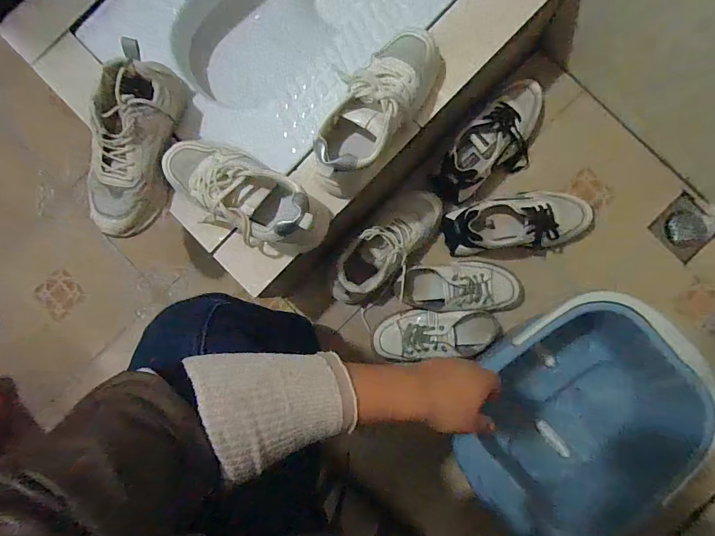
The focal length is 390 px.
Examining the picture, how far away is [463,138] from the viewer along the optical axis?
2.309ft

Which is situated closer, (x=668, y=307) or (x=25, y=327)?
(x=668, y=307)

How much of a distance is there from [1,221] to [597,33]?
126.7 cm

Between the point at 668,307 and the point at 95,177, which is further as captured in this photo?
the point at 668,307

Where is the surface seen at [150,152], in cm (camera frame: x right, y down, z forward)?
(-29.2, -16.3, 54.9)

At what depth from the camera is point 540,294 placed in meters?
0.834

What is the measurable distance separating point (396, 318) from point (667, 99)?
23.56 inches

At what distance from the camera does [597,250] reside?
2.651 feet

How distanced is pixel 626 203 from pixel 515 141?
0.279 metres

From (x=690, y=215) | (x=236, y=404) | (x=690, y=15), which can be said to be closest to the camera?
(x=236, y=404)

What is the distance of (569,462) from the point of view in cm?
71.8

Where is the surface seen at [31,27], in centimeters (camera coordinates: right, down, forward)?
(-50.3, -37.1, 60.1)

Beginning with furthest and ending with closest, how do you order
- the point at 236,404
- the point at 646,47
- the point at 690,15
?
1. the point at 646,47
2. the point at 690,15
3. the point at 236,404

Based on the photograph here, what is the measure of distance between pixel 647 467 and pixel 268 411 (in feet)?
2.212

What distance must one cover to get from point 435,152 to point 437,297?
0.907 ft

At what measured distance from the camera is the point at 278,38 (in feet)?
2.506

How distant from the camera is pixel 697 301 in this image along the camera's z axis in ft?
2.503

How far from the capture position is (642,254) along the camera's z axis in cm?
78.8

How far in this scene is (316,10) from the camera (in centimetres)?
77.0

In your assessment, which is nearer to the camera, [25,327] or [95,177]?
[95,177]

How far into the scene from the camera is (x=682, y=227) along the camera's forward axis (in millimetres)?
757

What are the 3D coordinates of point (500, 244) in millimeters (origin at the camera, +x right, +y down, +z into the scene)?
(256, -42, 695)

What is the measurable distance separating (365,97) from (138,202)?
1.183 ft
